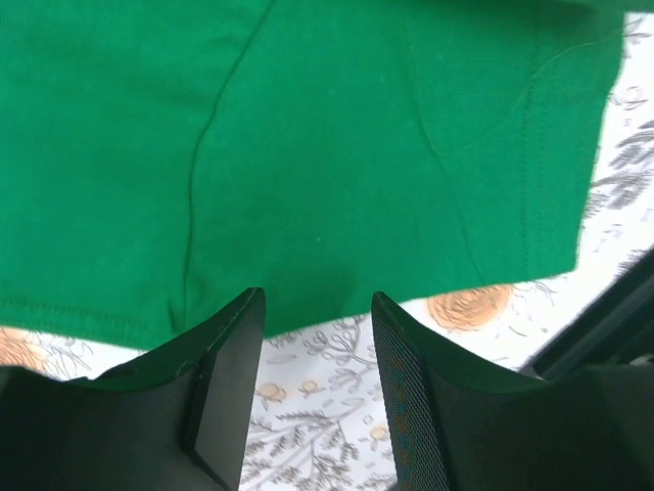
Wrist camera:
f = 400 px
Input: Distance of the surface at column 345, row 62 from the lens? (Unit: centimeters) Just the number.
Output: 13.2
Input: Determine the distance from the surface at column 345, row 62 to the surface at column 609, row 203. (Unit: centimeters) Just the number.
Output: 12.4
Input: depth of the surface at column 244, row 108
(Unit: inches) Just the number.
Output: 5.4
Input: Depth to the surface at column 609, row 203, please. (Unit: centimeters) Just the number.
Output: 16.5
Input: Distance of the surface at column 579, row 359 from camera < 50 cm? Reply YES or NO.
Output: YES
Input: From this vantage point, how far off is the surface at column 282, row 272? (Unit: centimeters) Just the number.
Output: 16.7
